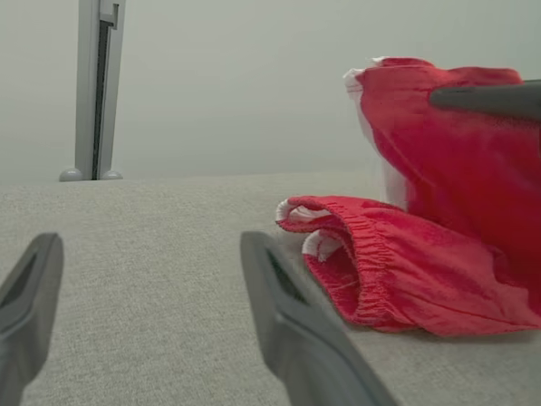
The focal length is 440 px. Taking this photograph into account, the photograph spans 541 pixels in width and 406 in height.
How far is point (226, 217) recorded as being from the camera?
0.393 metres

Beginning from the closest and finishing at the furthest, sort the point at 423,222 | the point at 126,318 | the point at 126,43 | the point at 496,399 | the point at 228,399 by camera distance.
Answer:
the point at 228,399 < the point at 126,318 < the point at 496,399 < the point at 423,222 < the point at 126,43

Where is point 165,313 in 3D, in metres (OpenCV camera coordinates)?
(-0.062, 0.067, 0.261)

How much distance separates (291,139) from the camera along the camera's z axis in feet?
2.881

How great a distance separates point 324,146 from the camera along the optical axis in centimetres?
92.6

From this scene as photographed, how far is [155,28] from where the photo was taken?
65.1 cm

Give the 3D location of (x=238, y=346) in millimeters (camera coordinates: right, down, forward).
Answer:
(-17, 82, 253)

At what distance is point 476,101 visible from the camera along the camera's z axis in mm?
289

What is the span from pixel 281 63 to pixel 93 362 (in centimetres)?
66.6

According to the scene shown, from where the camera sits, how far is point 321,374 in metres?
0.072

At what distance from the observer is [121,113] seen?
0.687 meters

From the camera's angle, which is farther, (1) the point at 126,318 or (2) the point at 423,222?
(2) the point at 423,222

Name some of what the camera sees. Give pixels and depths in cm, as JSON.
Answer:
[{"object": "shorts", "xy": [451, 266], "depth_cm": 29.8}]

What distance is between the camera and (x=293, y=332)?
80mm

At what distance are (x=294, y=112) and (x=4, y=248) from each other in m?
0.649

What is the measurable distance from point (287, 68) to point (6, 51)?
0.458 metres

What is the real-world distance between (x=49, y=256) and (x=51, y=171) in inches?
26.66

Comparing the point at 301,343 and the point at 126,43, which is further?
the point at 126,43
